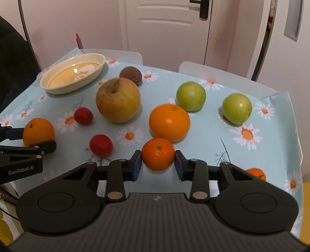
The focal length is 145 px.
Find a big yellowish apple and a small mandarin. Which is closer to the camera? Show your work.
Big yellowish apple: at (118, 99), depth: about 19.6 cm
Small mandarin: at (158, 156), depth: about 12.6 cm
Depths: 12.6 < 19.6
Answer: small mandarin
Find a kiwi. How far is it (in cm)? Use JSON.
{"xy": [130, 75], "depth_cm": 29.0}
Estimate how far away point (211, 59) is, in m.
1.068
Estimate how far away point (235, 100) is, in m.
0.213
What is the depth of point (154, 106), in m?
0.266
